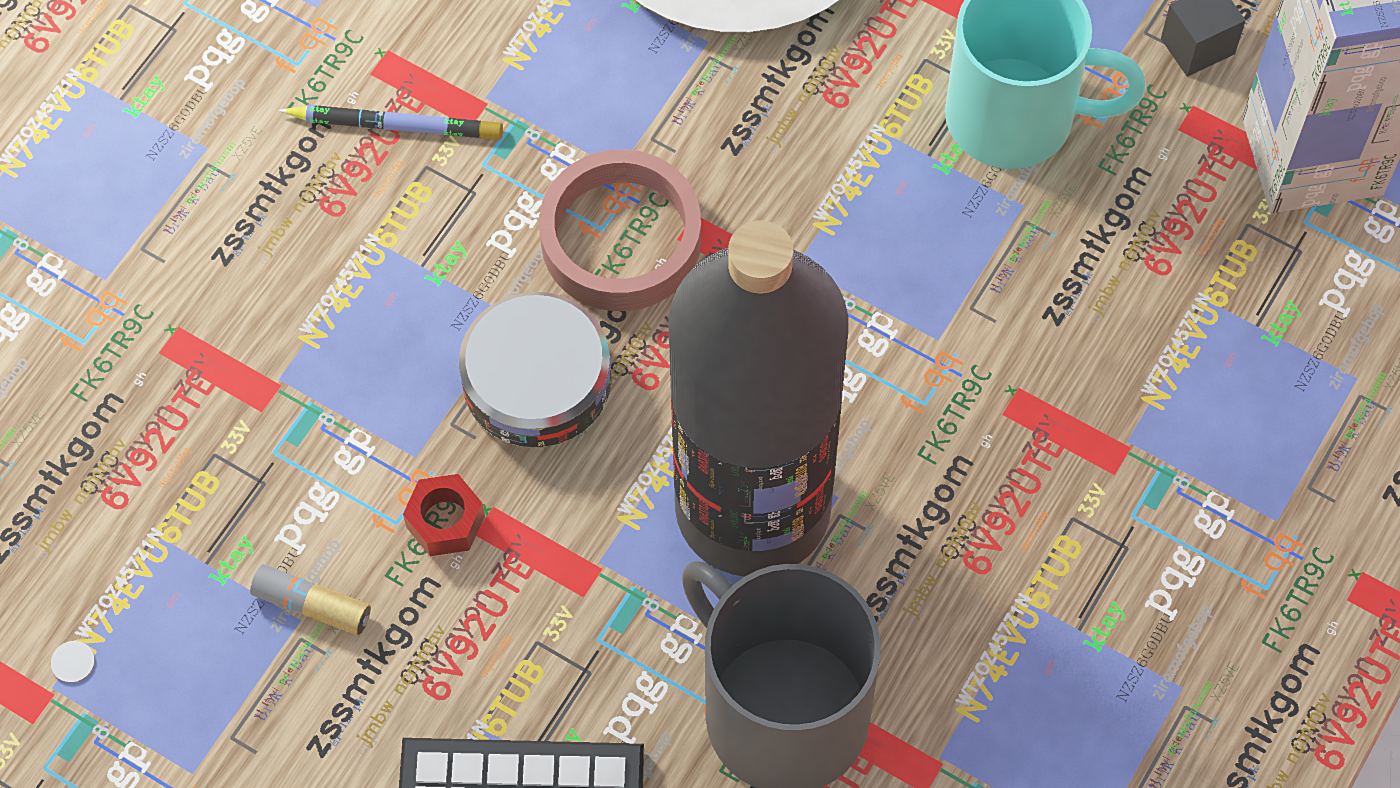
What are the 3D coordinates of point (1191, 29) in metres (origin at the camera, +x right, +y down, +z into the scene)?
(0.290, -0.215, 1.692)

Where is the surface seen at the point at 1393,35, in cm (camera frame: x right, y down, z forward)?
(36.6, -18.9, 151.4)

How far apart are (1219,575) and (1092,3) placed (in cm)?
37.5

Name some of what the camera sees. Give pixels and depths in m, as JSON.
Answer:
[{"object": "can", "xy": [535, 369], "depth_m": 1.607}, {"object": "battery", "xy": [310, 599], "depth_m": 1.569}]

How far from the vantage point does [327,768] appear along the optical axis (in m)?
1.548

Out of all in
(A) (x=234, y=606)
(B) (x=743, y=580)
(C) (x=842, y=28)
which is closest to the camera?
(B) (x=743, y=580)

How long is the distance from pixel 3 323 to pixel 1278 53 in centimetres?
74.5

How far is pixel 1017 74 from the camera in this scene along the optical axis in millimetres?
1720

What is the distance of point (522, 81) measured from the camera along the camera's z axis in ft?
5.657

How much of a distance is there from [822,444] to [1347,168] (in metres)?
0.393

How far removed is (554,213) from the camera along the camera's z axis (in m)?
1.660

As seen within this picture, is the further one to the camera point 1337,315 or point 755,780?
point 1337,315

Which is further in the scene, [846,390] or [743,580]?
[846,390]

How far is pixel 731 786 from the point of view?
60.71 inches

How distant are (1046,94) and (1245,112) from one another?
0.150m

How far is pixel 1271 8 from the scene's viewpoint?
174.3 cm

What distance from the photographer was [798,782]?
1521 millimetres

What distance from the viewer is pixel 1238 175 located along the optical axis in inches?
66.73
